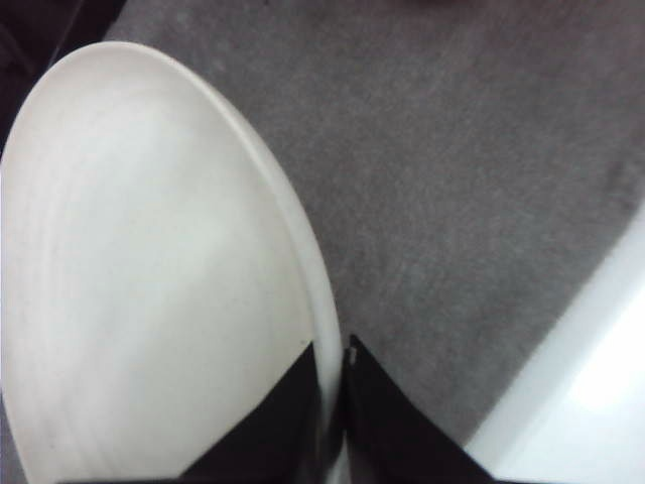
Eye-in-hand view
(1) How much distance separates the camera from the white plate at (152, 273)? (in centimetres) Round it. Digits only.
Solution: 18
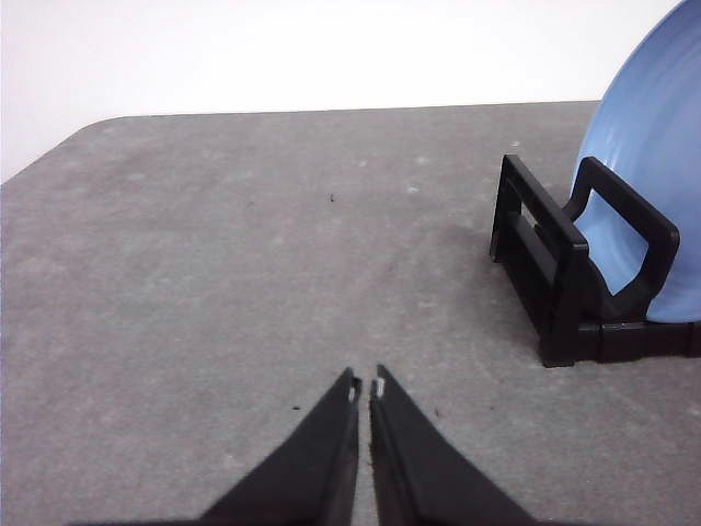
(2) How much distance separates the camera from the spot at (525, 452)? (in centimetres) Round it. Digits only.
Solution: 24
